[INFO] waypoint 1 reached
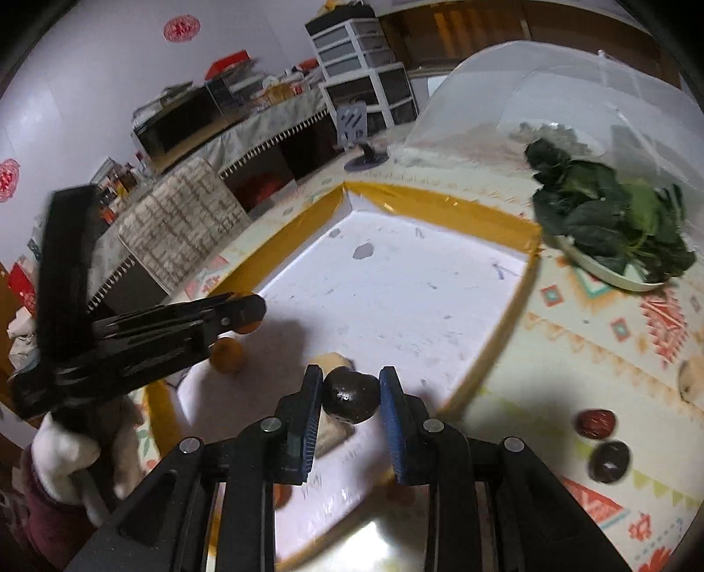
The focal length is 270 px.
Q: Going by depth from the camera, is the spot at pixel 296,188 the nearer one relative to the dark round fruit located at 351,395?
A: Nope.
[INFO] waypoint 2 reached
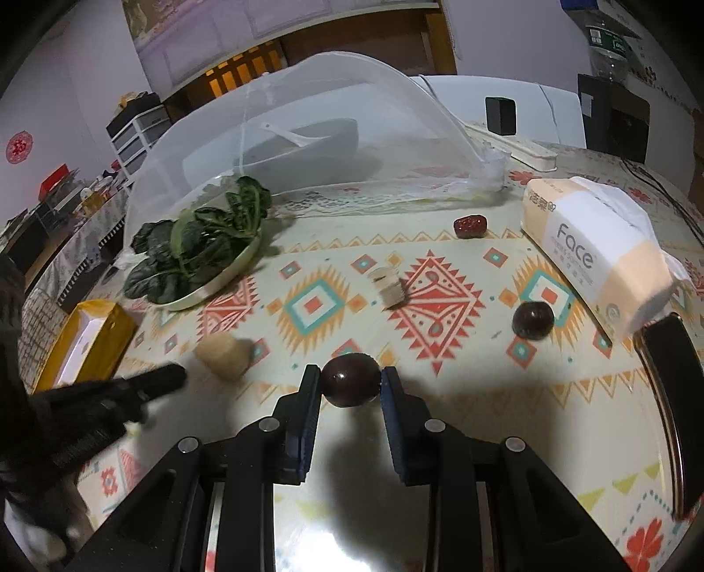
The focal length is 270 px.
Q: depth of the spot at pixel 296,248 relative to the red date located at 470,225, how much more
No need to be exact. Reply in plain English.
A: Relative to the red date located at 470,225, the spot at pixel 296,248 is further back by 0.06 meters.
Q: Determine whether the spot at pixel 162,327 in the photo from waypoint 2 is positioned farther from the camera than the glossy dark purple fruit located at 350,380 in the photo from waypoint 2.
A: Yep.
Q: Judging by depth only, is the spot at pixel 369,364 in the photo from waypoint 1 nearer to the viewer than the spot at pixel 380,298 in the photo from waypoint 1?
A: Yep.
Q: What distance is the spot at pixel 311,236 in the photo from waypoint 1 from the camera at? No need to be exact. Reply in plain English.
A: The estimated depth of the spot at pixel 311,236 in the photo from waypoint 1 from the camera is 0.30 meters.
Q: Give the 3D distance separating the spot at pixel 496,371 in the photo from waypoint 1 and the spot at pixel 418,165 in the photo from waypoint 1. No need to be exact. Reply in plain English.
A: As the crow flies, the spot at pixel 496,371 in the photo from waypoint 1 to the spot at pixel 418,165 in the photo from waypoint 1 is 0.32 meters.
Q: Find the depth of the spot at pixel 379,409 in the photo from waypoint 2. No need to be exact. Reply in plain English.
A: In camera coordinates, the spot at pixel 379,409 in the photo from waypoint 2 has a depth of 0.14 meters.
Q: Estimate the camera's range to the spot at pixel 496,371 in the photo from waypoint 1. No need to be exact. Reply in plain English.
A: Relative to the camera, the spot at pixel 496,371 in the photo from waypoint 1 sits at a depth of 0.15 meters.
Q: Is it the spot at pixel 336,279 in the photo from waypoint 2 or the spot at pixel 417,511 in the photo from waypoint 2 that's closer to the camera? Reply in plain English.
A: Of the spot at pixel 417,511 in the photo from waypoint 2 and the spot at pixel 336,279 in the photo from waypoint 2, the one nearer the lens is the spot at pixel 417,511 in the photo from waypoint 2.
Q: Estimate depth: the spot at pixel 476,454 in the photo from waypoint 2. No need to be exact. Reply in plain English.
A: The depth at the spot at pixel 476,454 in the photo from waypoint 2 is 0.06 meters.
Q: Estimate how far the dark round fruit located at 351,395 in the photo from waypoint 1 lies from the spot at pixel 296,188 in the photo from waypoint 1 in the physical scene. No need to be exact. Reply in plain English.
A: In the real scene, the spot at pixel 296,188 in the photo from waypoint 1 and the dark round fruit located at 351,395 in the photo from waypoint 1 are separated by 0.43 meters, point to point.
